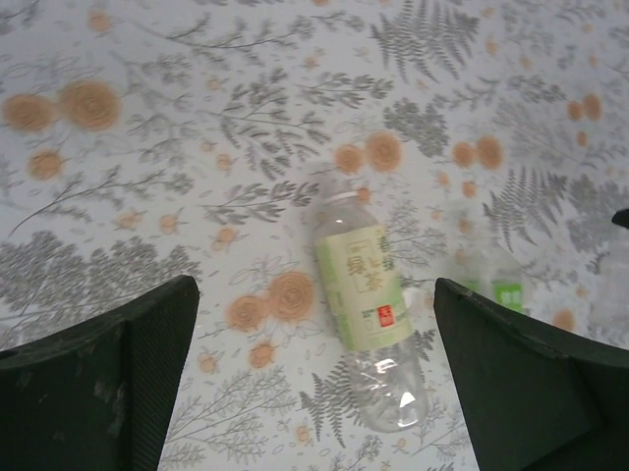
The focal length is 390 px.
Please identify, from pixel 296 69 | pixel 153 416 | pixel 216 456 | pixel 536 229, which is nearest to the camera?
pixel 153 416

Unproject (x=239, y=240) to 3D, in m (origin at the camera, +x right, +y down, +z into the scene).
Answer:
(-0.061, 0.004, 0.329)

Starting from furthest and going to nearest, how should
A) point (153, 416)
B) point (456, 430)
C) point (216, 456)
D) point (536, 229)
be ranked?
1. point (536, 229)
2. point (456, 430)
3. point (216, 456)
4. point (153, 416)

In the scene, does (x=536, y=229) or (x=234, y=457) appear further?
(x=536, y=229)

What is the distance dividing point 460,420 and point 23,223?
440mm

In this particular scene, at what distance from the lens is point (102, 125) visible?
29.4 centimetres

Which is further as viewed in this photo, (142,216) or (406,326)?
(406,326)

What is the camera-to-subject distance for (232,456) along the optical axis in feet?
1.035

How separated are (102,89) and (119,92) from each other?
0.012m

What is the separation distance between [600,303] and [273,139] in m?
0.485

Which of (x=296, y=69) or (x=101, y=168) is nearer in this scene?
(x=101, y=168)

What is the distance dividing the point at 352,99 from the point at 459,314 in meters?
0.306

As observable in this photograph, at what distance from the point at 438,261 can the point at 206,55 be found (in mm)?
301

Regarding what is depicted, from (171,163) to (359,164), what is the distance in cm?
17.5

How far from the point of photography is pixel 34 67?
279 millimetres

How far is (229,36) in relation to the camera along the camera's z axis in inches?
13.25

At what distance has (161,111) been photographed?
31.1cm

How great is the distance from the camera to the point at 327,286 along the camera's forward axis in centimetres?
33.6

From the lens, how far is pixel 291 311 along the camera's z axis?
34.3 cm

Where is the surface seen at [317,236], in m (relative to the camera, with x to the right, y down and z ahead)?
(0.006, 0.001, 0.344)

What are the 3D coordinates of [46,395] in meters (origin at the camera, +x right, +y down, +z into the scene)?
(-0.046, 0.028, 0.066)

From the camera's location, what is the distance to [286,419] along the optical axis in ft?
1.098

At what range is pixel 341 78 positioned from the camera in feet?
1.239
